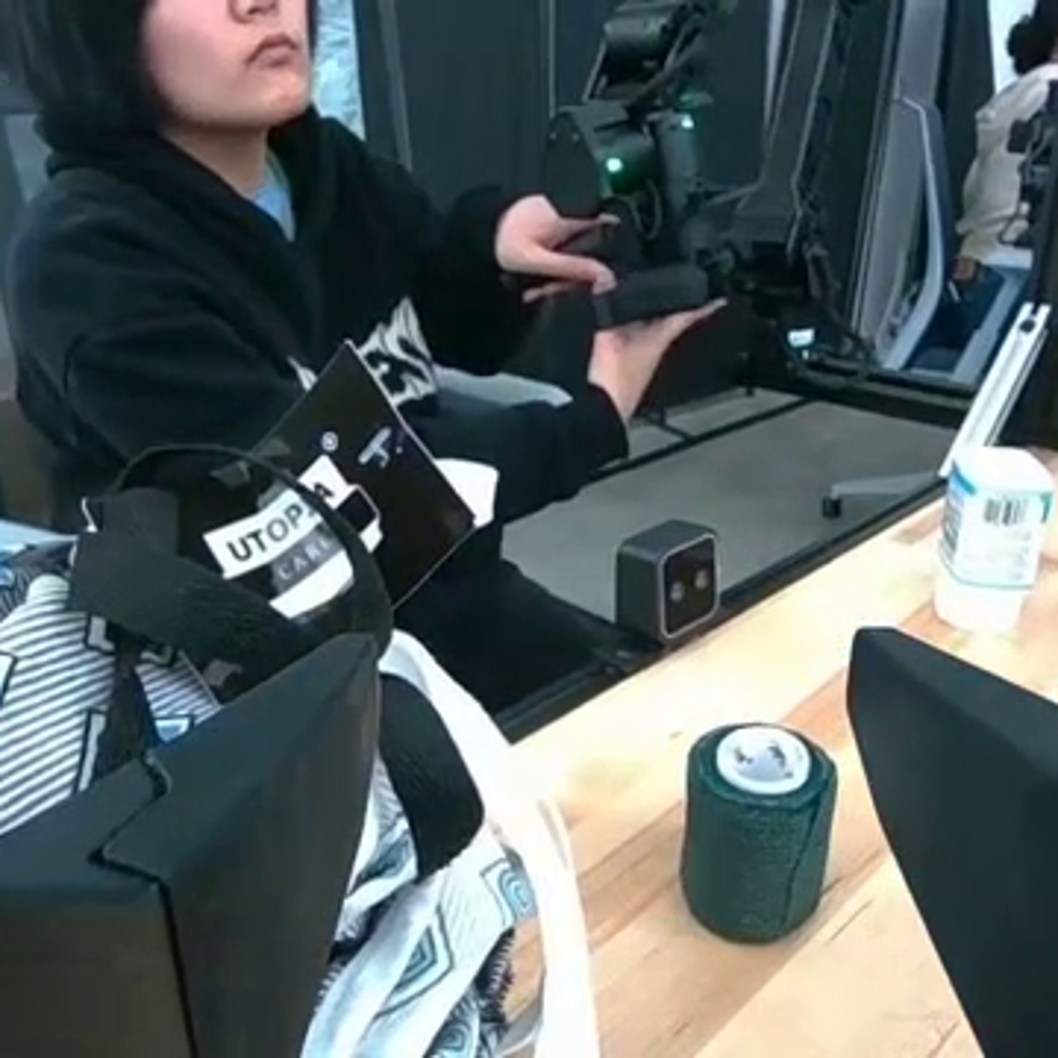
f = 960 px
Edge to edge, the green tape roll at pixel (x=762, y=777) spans 4.2 cm.
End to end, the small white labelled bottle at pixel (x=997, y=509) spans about 8.9 cm.
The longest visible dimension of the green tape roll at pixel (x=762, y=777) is 6.7 cm.
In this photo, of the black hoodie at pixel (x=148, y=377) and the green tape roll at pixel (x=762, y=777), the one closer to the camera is the green tape roll.
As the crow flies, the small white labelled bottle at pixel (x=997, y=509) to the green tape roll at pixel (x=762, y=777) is 22.7 cm.
